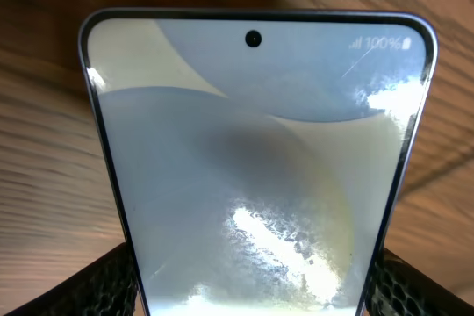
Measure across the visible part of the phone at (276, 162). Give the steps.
Real size ≈ 7.6 cm
Endpoints: (106, 161), (405, 164)
Size in pixels = √((405 - 106)² + (164 - 161)²) = 299 px
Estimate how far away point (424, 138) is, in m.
0.159
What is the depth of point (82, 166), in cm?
10.4
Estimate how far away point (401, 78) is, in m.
0.064
